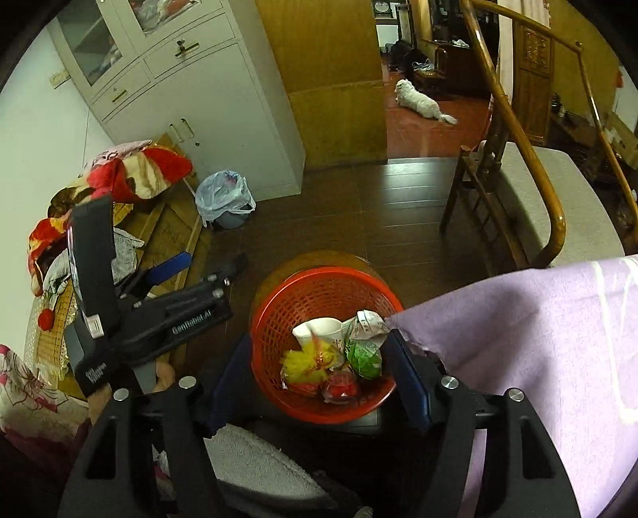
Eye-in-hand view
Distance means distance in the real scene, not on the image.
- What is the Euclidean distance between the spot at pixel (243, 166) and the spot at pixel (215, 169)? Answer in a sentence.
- The vector from the spot at pixel (243, 166) to the spot at pixel (215, 169) has a length of 146 millimetres.
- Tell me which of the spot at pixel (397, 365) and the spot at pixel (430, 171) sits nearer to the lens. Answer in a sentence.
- Between the spot at pixel (397, 365) and the spot at pixel (430, 171), the one closer to the camera is the spot at pixel (397, 365).
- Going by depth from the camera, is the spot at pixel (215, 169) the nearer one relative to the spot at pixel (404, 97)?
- yes
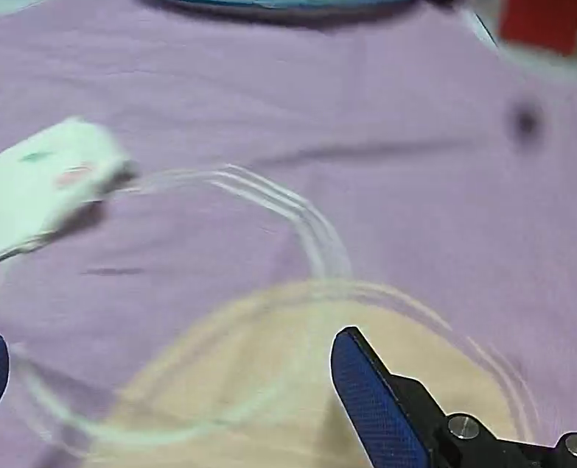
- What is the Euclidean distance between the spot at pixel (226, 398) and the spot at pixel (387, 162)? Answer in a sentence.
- The vector from the spot at pixel (226, 398) to the spot at pixel (387, 162) has a length of 144 millimetres.
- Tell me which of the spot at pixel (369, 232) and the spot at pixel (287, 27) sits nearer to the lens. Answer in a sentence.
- Between the spot at pixel (369, 232) and the spot at pixel (287, 27), the one closer to the camera is the spot at pixel (369, 232).
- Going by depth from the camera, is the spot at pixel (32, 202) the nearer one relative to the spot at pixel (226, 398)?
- no
